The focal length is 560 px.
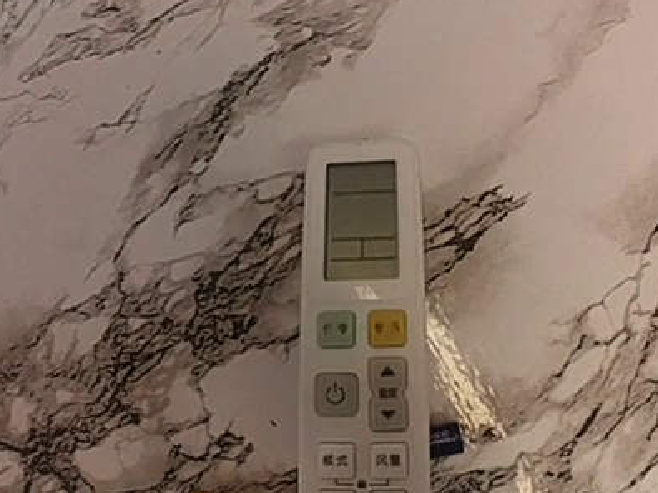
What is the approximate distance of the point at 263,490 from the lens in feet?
0.563

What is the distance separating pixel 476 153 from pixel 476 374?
0.244 ft

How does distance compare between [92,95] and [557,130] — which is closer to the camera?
[557,130]

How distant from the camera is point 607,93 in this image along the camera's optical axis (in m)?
0.184

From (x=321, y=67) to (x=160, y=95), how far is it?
0.065m

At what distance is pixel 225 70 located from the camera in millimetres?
208

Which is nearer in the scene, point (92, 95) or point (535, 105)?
point (535, 105)

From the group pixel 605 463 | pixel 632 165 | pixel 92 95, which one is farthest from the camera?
pixel 92 95

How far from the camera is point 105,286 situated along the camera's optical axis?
0.642ft

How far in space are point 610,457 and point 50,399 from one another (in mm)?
198

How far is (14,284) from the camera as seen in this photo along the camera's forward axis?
202mm

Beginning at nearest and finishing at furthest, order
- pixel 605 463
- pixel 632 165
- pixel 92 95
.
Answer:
pixel 605 463
pixel 632 165
pixel 92 95

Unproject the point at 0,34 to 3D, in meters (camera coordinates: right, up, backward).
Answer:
(-0.166, 0.105, -0.236)

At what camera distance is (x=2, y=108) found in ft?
0.733

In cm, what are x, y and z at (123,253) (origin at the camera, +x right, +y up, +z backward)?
(-7.5, -0.2, -19.7)

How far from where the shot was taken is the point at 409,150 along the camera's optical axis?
16.9 centimetres

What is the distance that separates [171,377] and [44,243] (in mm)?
77

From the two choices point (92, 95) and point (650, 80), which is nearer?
point (650, 80)

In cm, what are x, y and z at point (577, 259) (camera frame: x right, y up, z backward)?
(8.2, -0.5, -17.3)

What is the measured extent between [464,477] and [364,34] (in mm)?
162

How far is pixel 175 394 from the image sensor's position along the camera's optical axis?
0.183 metres

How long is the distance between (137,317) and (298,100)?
97 mm

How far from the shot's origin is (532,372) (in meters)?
0.167
